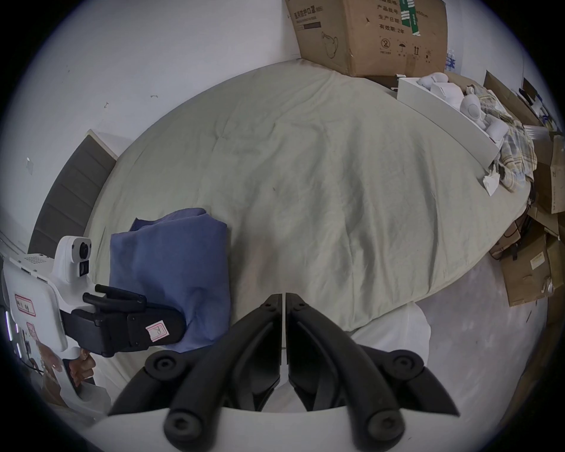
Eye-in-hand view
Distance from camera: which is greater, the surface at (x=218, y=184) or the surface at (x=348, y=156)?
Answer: The surface at (x=218, y=184), it's more distant.
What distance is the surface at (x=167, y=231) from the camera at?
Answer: Estimated at 19.0 cm.
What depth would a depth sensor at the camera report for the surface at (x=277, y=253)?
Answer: Around 18.5 cm.
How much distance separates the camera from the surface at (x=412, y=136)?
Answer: Maybe 21.6 cm.
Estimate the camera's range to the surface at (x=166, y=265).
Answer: 17.9 cm.
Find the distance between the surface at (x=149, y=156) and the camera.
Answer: Roughly 44.7 cm from the viewpoint.
